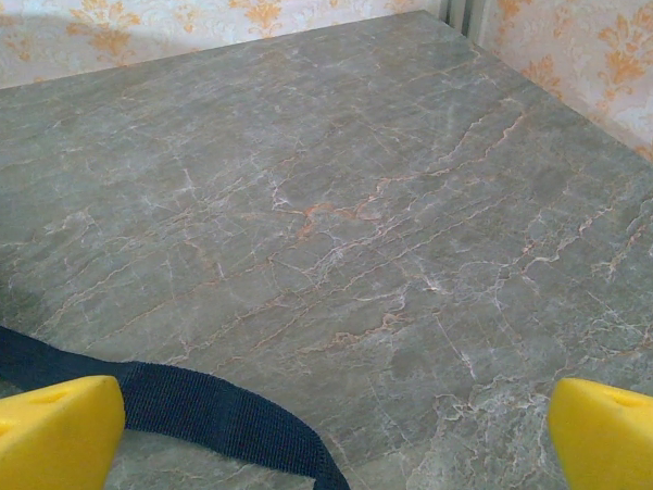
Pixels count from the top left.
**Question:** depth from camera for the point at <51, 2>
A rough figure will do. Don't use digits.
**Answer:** Thirty-five centimetres

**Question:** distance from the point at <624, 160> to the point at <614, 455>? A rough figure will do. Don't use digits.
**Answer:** Twenty-four centimetres

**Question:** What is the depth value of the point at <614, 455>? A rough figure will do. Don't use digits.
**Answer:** Seven centimetres

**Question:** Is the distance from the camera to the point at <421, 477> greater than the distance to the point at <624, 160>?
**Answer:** No

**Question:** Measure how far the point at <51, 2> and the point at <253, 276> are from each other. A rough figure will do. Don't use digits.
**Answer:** Thirty-two centimetres

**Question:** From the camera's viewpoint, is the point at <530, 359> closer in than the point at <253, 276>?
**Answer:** Yes

